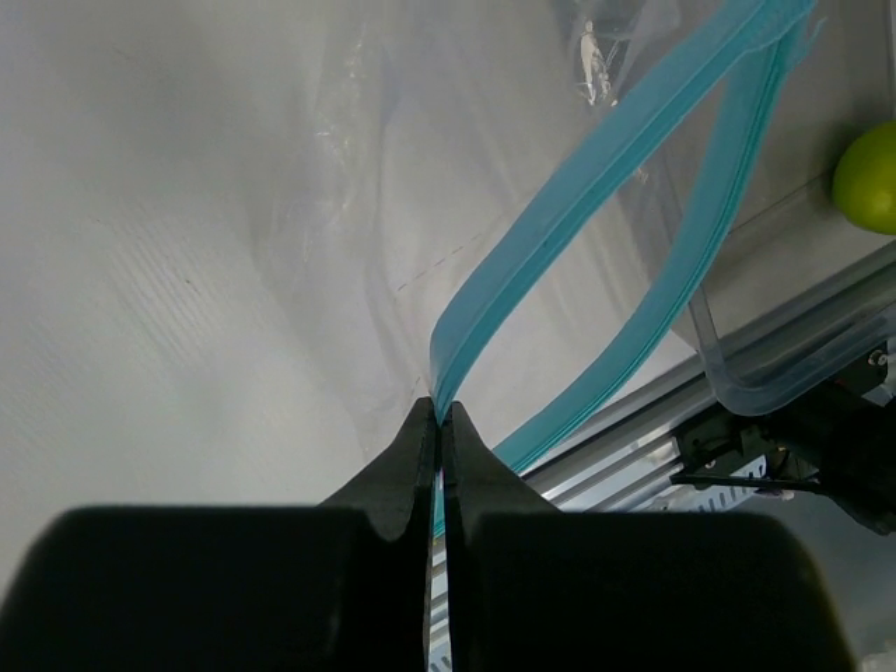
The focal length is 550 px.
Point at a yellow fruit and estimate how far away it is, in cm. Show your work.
Position in the image: (865, 168)
Edge pixels: (864, 135), (864, 227)
Size in the image = 227 - 135 = 92 px
Physical size: about 5.9 cm
Distance from the camera = focal length * physical size / size in the image = 550 * 5.9 / 92 = 35.3 cm
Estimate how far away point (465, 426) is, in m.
0.12
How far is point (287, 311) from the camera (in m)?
0.31
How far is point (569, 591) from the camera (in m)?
0.03
